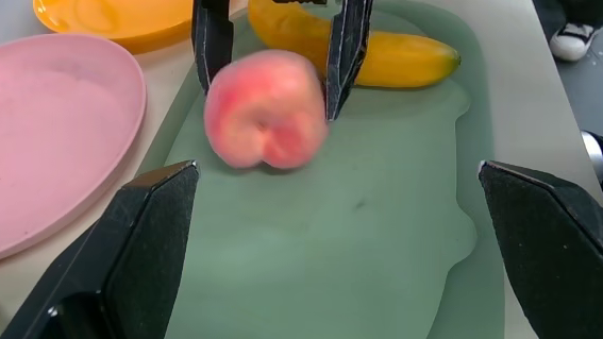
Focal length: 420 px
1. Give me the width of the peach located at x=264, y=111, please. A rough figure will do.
around 64 millimeters
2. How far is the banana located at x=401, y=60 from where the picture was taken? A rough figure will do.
around 257 millimeters
